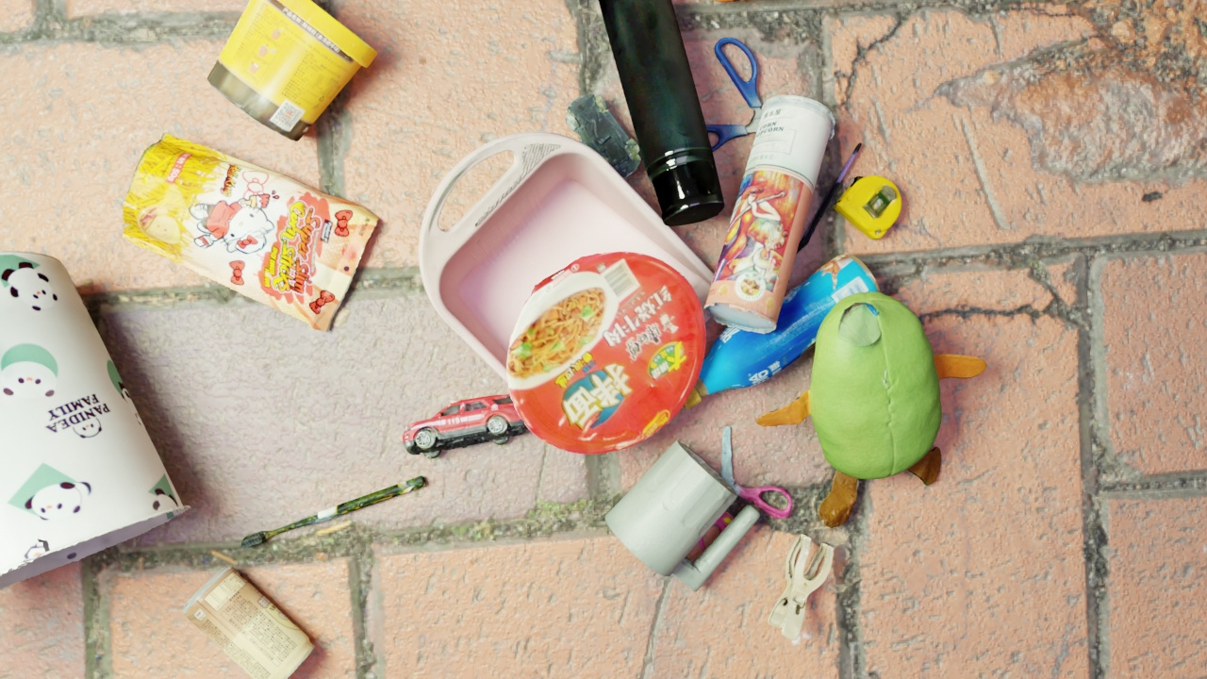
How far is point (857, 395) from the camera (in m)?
0.782
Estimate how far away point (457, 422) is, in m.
0.814
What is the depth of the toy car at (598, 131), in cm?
84.8
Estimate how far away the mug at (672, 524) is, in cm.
83.6
